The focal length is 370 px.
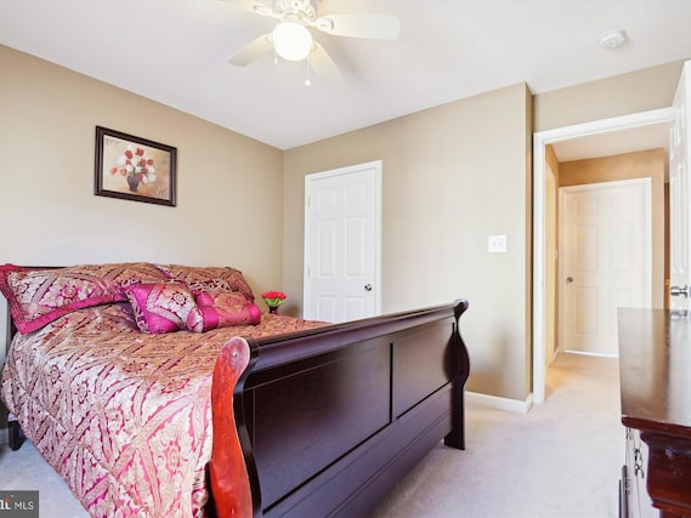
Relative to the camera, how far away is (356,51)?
2358 mm

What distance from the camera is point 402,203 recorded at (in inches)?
134

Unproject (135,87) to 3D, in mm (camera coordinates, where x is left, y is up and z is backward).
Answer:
(1626, 1325, -2834)

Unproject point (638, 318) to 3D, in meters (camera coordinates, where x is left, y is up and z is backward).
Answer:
(-1.06, -0.21, -1.33)

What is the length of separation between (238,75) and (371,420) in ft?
8.18

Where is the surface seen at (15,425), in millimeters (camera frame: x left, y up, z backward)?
(1925, -969, -2131)

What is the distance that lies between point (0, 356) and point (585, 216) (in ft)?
19.2

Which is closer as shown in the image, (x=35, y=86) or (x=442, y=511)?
(x=442, y=511)

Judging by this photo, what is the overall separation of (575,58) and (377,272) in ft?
7.17

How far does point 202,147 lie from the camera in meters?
3.42

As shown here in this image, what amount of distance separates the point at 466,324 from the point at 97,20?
10.5 ft

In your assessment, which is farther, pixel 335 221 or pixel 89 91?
pixel 335 221

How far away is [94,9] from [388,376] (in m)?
2.45

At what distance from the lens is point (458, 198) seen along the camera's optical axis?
10.1 feet

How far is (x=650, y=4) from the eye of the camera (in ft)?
6.38

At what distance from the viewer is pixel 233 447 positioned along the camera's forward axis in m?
0.87

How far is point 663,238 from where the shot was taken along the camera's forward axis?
4.24 meters

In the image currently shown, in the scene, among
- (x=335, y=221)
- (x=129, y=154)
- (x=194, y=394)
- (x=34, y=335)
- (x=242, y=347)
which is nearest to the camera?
(x=242, y=347)

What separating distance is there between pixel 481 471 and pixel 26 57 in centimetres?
372

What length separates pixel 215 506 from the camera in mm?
897

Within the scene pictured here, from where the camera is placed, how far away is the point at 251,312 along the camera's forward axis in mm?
2458

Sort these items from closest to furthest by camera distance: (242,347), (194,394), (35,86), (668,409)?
(668,409)
(242,347)
(194,394)
(35,86)

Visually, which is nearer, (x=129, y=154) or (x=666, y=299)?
(x=129, y=154)
